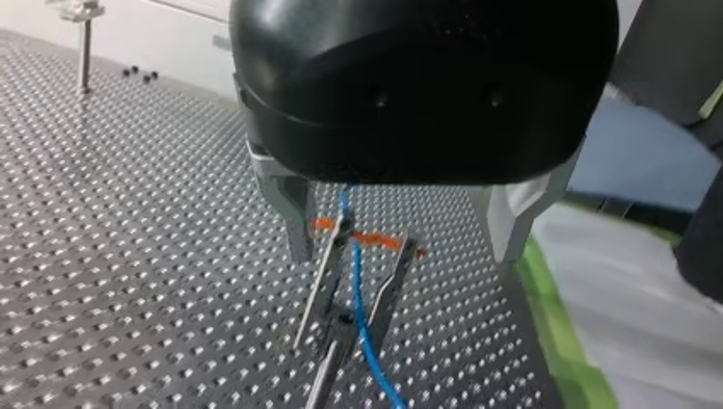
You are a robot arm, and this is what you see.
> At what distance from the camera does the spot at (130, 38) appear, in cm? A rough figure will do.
approximately 104 centimeters
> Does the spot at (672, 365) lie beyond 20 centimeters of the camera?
yes
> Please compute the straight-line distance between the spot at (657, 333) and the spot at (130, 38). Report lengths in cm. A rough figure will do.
approximately 104 centimeters
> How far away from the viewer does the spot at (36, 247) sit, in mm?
approximately 367 millimeters
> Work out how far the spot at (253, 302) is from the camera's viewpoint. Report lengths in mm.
approximately 385 millimeters
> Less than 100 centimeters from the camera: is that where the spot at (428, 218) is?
yes
